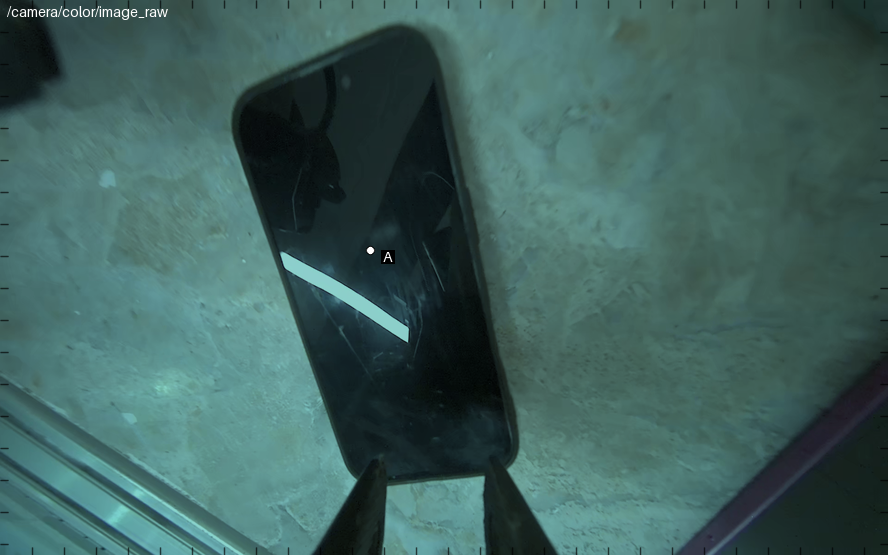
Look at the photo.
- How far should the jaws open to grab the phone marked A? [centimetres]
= 7.7
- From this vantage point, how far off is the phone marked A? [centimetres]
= 11.4
